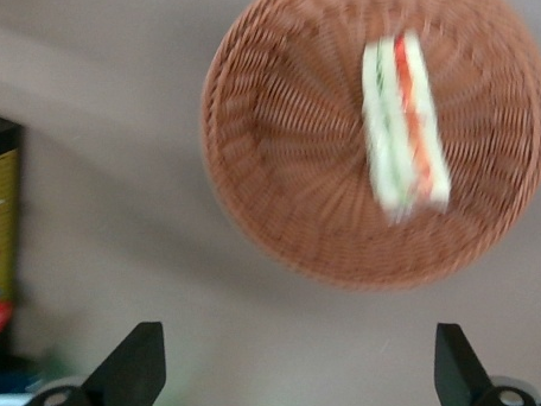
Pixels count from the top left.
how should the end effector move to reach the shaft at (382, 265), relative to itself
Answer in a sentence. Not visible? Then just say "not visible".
not visible
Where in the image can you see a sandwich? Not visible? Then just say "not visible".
(405, 126)
